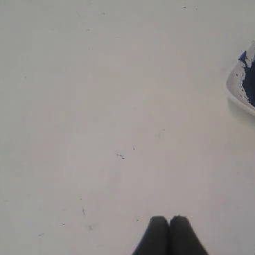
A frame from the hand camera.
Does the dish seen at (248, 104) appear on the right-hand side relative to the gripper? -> Yes
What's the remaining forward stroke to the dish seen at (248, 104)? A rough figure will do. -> That'd be 27 cm.
